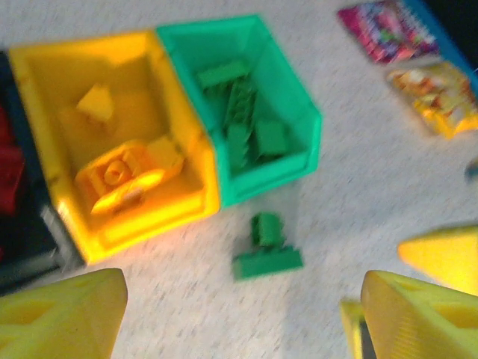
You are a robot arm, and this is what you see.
If I drag the red lego seen at (12, 161) straight toward the green lego seen at (267, 261), which way does it move in the image, left or right?
Right.
If this photo were turned upside down, which would then appear lower in it: the red lego seen at (12, 161) or the green lego seen at (267, 261)?
The red lego.
To slide the green lego seen at (267, 261) toward the red lego seen at (12, 161), which way should I push it, right or left, from the camera's view?
Left.
